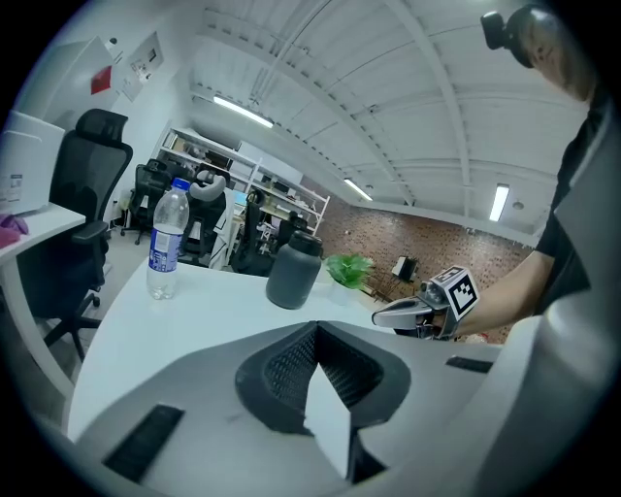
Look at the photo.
Of the surface at <289, 267> and the surface at <274, 238>, the one farther from the camera is the surface at <274, 238>.
Seen from the camera, the surface at <358, 201> lies further off than the surface at <372, 305> by about 216 centimeters.
Measured from the camera, the surface at <420, 133> is 154 centimeters away.
Between the surface at <241, 283> and the surface at <421, 228>, the one that lies farther from the camera is the surface at <421, 228>.
